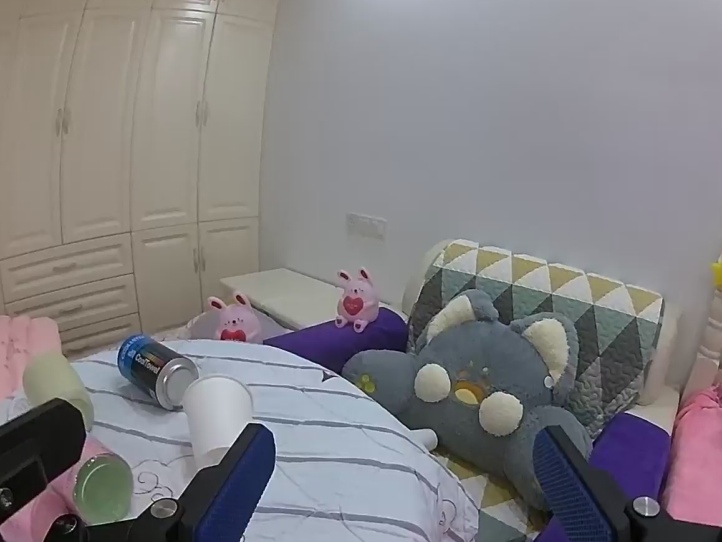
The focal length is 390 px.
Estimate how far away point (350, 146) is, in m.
1.495
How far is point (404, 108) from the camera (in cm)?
126.3
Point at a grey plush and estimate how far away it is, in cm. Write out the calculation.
Position in the image: (487, 355)
Opposite edges: (443, 447), (524, 318)
Size in pixels = sqrt((524 - 443)^2 + (447 - 318)^2) = 152 px
Real size: about 34.4 cm
Depth = focal length * real size / size in pixels = 390 * 34.4 / 152 = 88.3 cm
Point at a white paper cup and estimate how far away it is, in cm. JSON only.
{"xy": [216, 401], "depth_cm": 31.3}
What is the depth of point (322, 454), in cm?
34.7
